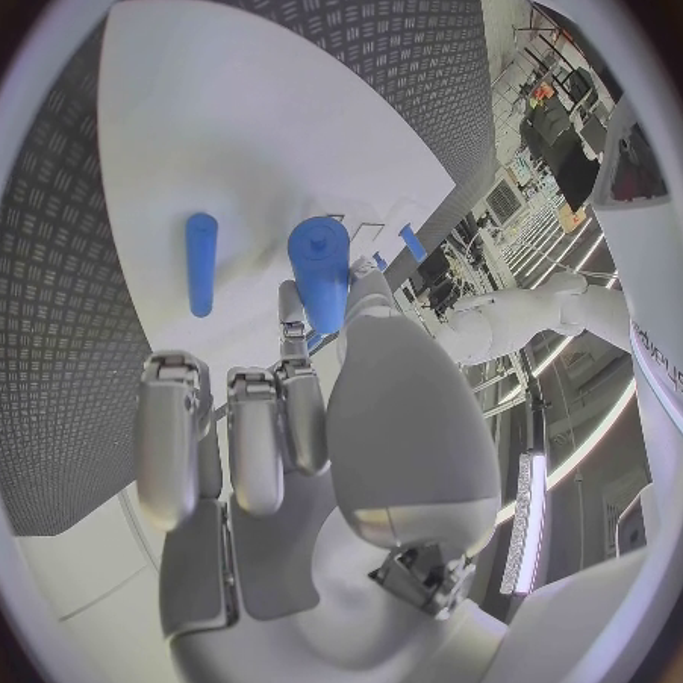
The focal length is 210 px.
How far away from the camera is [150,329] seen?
3.69 inches

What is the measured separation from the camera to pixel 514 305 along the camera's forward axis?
13.03 inches

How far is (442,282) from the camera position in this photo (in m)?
1.730

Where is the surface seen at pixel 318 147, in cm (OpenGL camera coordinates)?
(-1.1, 8.4, -9.1)

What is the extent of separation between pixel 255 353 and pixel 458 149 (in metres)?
0.326

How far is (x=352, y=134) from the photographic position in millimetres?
96

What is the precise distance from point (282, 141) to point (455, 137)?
0.638 feet

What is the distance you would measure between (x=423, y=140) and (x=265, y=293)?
0.176 metres

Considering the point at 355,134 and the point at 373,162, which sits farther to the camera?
the point at 373,162

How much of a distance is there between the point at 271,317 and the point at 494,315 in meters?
0.405

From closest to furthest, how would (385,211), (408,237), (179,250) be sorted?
(179,250)
(385,211)
(408,237)

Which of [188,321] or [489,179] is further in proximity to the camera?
[489,179]

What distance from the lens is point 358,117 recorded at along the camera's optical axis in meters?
0.088

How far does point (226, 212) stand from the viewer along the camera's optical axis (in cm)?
8.5

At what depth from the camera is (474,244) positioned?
634 mm

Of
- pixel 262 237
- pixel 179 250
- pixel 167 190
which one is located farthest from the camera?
pixel 262 237

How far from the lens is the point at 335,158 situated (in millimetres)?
104

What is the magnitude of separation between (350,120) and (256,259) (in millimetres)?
92

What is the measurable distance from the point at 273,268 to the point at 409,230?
7.31 inches

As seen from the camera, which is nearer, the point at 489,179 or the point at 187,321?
the point at 187,321

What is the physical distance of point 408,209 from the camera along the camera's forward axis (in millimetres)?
226

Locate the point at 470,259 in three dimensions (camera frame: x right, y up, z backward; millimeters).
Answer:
(495, 251, -671)

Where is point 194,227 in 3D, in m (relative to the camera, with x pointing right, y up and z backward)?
(-0.062, 0.039, -0.068)
